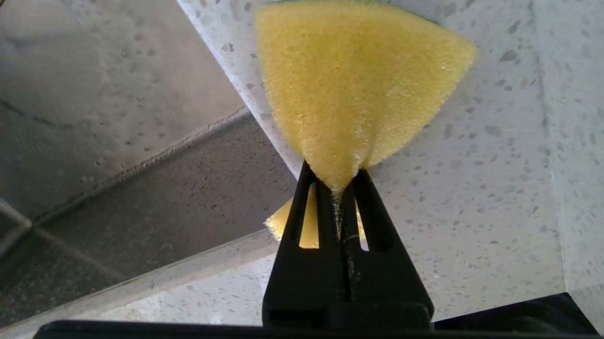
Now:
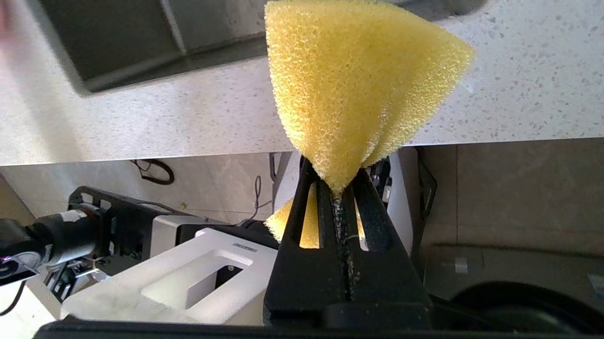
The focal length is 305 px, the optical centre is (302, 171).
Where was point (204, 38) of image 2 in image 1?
[42, 209]
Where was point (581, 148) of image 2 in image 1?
hidden
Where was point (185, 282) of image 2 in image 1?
out of view
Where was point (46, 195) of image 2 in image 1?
out of view
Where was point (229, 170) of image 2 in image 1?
hidden
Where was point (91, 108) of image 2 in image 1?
out of view
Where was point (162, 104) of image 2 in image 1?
out of view
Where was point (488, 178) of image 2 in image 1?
hidden
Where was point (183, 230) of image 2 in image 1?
out of view
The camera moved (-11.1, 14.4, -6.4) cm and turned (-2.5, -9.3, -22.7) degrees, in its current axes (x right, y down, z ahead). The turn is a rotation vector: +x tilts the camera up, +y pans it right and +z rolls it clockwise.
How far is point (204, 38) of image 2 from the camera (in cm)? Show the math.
Same point in image 1: (42, 209)
Lens distortion: small
Corrected for the turn = (42, 209) rotated by (2.5, 9.3, 22.7) degrees = (123, 110)
Parallax in x = 123 − 204 = -81 px
Pixels from centre = 123 − 302 = -179 px
Depth = (focal length × move right − pixels from centre × move ahead) / parallax = (305 × (-11.1) − (-179) × (-6.4)) / (-81) = (-3385.5 − 1145.6) / (-81) = -4531.1 / (-81) = 55.9 cm
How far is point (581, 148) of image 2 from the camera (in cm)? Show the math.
Same point in image 1: hidden, so can't triangulate
Estimated depth ≈ 97.4 cm
